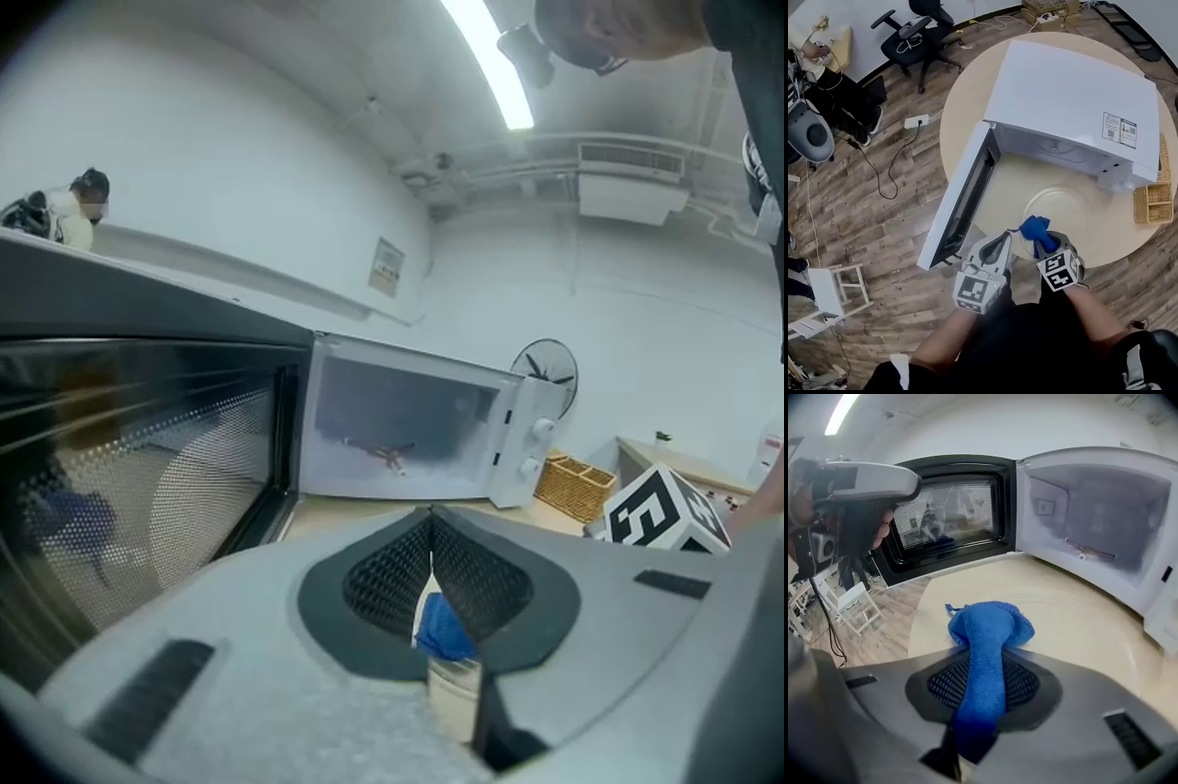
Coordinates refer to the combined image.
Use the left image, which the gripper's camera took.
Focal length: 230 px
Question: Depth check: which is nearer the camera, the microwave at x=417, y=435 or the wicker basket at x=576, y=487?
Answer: The wicker basket

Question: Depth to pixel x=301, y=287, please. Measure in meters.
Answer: 1.842 meters

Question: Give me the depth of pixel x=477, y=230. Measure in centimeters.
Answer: 233.8 centimeters

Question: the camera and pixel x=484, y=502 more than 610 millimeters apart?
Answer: No

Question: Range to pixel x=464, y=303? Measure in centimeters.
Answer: 247.1 centimeters

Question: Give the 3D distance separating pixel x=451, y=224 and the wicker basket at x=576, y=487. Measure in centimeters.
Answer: 325.9 centimeters

